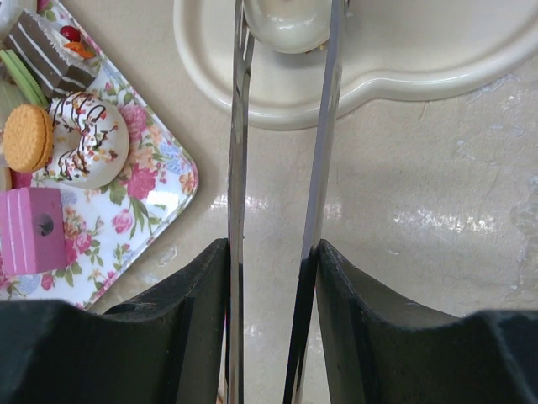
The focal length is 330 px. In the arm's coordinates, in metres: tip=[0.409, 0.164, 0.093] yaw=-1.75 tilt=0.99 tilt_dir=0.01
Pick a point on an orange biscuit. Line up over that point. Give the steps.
Orange biscuit: at (29, 125)
Going straight down, the gripper lands at: (304, 242)
Error right in the image ≈ -0.178 m
Error up in the image ≈ 0.079 m
Image right, in the arm's axes = (cos(yaw), sin(yaw)) = (cos(-1.75), sin(-1.75)) = (-0.178, -0.984)
Image up, in the arm's axes = (-sin(yaw), cos(yaw)) = (0.984, -0.178)
Move = error right × image right + error up × image up = -0.178 × (-0.178, -0.984) + 0.079 × (0.984, -0.178) = (0.109, 0.161) m
New position = tip + move = (0.409, 0.164) + (0.109, 0.161) = (0.518, 0.325) m
Length of the move = √(0.109² + 0.161²) = 0.194 m
Lined up before the move (within 0.02 m)? 0.194 ≥ 0.02, so no
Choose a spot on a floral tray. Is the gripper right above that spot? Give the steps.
Floral tray: at (113, 220)
Going straight down, the gripper lands at: (304, 242)
Error right in the image ≈ -0.150 m
Error up in the image ≈ 0.015 m
Image right, in the arm's axes = (cos(yaw), sin(yaw)) = (cos(-1.75), sin(-1.75)) = (-0.178, -0.984)
Image up, in the arm's axes = (-sin(yaw), cos(yaw)) = (0.984, -0.178)
Move = error right × image right + error up × image up = -0.150 × (-0.178, -0.984) + 0.015 × (0.984, -0.178) = (0.041, 0.145) m
New position = tip + move = (0.409, 0.164) + (0.041, 0.145) = (0.450, 0.309) m
Length of the move = √(0.041² + 0.145²) = 0.151 m
Lined up (within 0.02 m)? 0.151 ≥ 0.02, so no
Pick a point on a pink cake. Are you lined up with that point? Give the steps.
Pink cake: at (32, 237)
Going straight down, the gripper lands at: (304, 242)
Error right in the image ≈ -0.199 m
Error up in the image ≈ 0.003 m
Image right, in the arm's axes = (cos(yaw), sin(yaw)) = (cos(-1.75), sin(-1.75)) = (-0.178, -0.984)
Image up, in the arm's axes = (-sin(yaw), cos(yaw)) = (0.984, -0.178)
Move = error right × image right + error up × image up = -0.199 × (-0.178, -0.984) + 0.003 × (0.984, -0.178) = (0.038, 0.195) m
New position = tip + move = (0.409, 0.164) + (0.038, 0.195) = (0.447, 0.359) m
Length of the move = √(0.038² + 0.195²) = 0.199 m
Lined up (within 0.02 m)? 0.199 ≥ 0.02, so no
